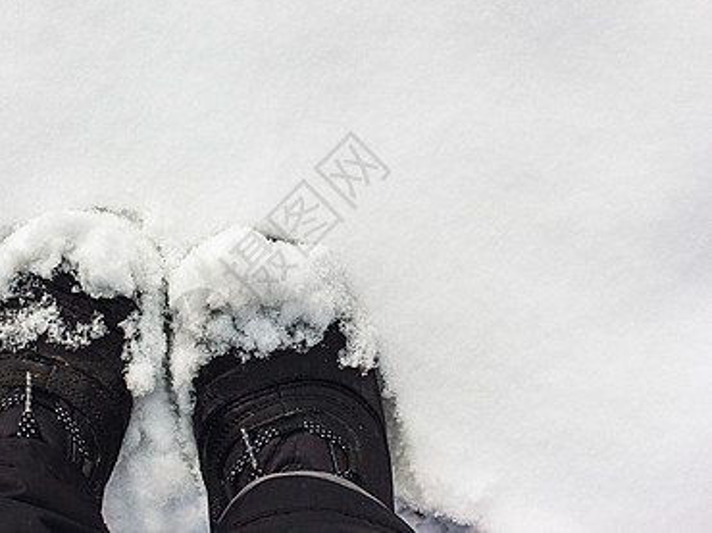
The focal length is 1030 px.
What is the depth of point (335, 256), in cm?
63.8
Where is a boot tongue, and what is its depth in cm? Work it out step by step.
Pixel: (295, 455)
Endpoints: (256, 456), (330, 453)
Span in pixels = √((330 − 256)² + (456 − 453)²) = 74 px
True span ≈ 4.5 cm
Distance = focal length × true span / span in pixels = 1030 × 4.5 / 74 = 62.6 cm
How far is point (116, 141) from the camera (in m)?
0.630
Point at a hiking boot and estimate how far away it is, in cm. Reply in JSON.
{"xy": [37, 380], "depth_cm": 62.5}
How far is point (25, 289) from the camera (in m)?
0.637
